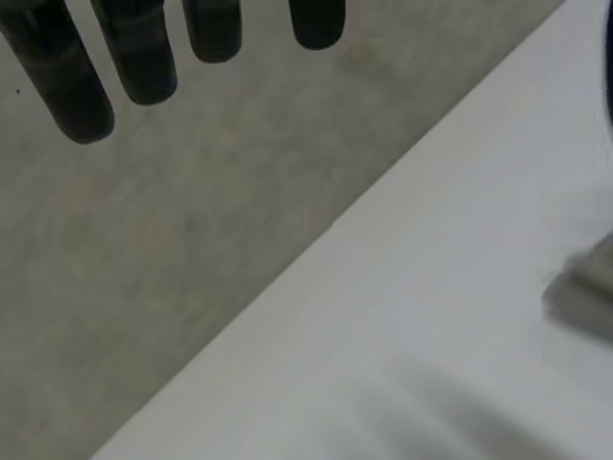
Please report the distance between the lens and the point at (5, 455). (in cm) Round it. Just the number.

61

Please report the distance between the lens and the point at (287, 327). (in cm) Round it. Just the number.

53

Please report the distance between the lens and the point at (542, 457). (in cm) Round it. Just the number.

23

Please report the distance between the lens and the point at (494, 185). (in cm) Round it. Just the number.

46

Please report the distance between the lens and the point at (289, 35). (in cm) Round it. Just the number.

66

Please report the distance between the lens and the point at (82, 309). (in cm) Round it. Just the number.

62

